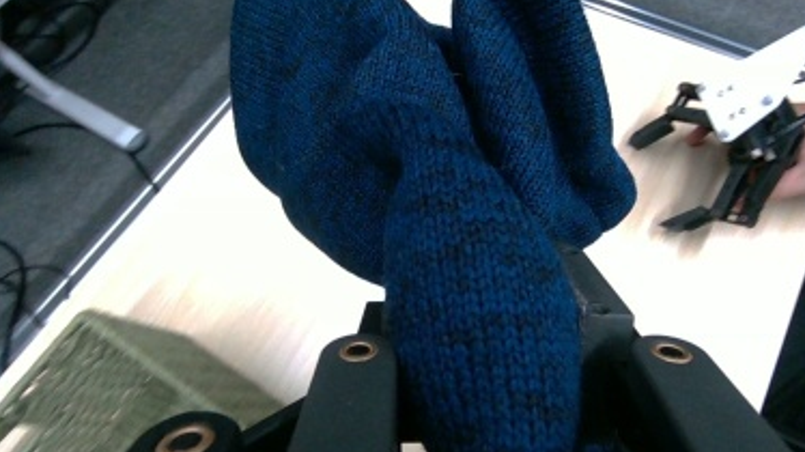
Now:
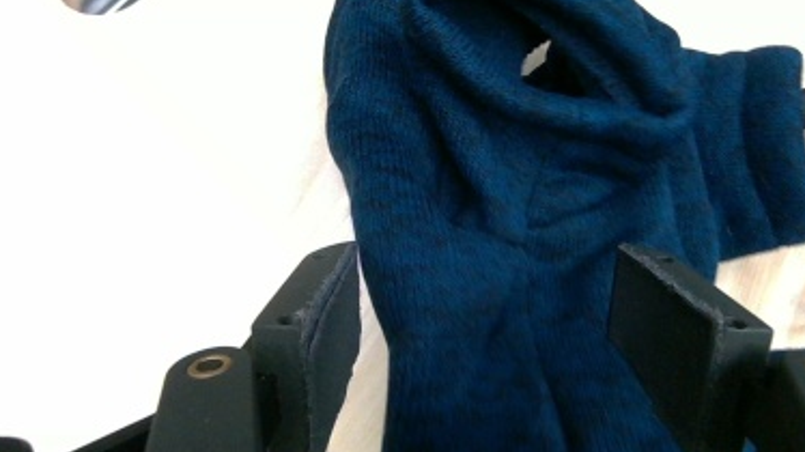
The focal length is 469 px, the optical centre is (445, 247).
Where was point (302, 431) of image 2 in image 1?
on the gripper
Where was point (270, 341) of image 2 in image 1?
on the gripper
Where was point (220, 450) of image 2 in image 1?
on the gripper
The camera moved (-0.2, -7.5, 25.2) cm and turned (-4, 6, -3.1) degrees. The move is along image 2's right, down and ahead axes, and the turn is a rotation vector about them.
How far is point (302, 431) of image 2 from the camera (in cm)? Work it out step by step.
Match in image 1: it moves with the camera, so can't triangulate
Depth ≈ 7.3 cm
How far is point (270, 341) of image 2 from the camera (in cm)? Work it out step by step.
Match in image 1: it moves with the camera, so can't triangulate
Depth ≈ 7.0 cm
